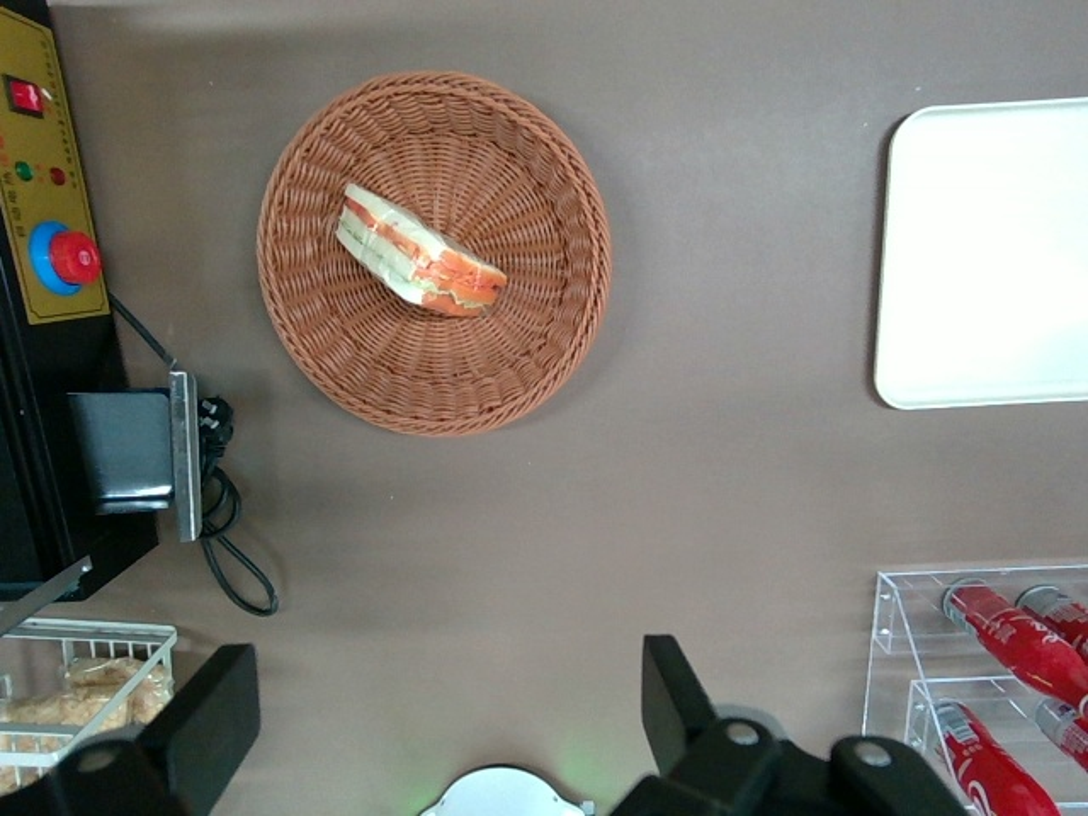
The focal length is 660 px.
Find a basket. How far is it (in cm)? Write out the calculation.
Pixel: (447, 145)
Edges: (434, 73), (434, 434)
Size in the image = 434 - 73 = 361 px
True size: about 29.1 cm
Distance from the camera = focal length * true size / size in the image = 660 * 29.1 / 361 = 53.2 cm
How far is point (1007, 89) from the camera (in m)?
0.561
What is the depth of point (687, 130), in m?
0.570
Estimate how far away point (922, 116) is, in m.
0.564
